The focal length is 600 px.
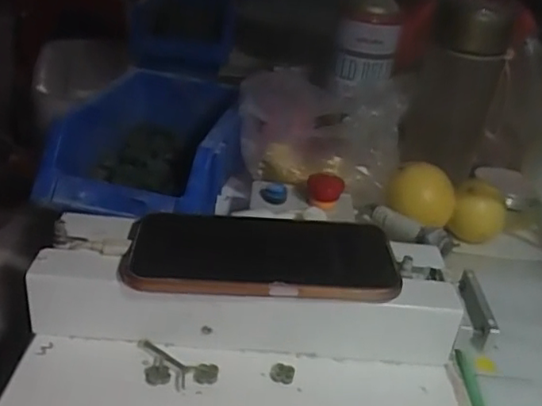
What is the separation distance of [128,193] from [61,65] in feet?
2.205

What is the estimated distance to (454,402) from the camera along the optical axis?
1.149ft

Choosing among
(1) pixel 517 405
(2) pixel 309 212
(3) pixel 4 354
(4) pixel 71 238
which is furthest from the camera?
(3) pixel 4 354

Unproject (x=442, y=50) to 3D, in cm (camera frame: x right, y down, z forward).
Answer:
(14.2, -12.6, 49.3)

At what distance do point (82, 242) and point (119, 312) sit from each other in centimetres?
5.4

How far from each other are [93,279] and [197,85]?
0.824 feet

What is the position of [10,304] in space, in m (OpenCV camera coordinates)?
(-0.216, 0.085, 0.508)

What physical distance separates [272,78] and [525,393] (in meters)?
0.344

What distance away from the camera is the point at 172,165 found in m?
0.502

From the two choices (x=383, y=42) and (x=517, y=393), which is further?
(x=383, y=42)

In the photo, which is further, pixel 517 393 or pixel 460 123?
pixel 460 123

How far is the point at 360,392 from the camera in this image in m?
0.352

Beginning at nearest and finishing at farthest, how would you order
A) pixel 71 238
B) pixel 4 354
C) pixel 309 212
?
pixel 71 238
pixel 309 212
pixel 4 354

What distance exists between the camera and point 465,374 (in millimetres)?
369

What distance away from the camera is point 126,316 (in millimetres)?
358

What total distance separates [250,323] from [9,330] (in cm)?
24.5

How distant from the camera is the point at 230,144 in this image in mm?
471

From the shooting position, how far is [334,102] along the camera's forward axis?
0.559m

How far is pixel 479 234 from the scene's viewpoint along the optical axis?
0.515 metres

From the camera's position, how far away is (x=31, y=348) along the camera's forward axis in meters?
0.360

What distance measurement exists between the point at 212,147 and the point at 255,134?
67 mm

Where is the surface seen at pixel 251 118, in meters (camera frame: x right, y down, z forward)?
(-0.017, -0.071, 0.504)

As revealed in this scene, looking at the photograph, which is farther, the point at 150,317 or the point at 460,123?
the point at 460,123
